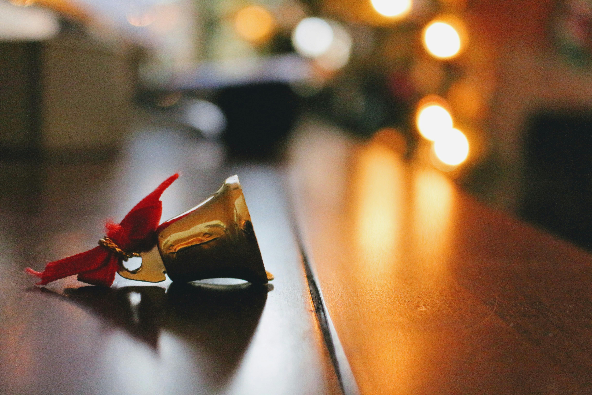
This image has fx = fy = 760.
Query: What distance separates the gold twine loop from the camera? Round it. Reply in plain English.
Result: The camera is 22 cm from the gold twine loop.
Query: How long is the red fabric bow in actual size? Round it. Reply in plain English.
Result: About 5 cm, I think.
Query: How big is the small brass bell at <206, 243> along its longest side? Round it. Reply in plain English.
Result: Around 4 cm, longest side.
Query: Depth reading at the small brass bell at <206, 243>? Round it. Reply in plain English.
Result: Estimated at 22 cm.
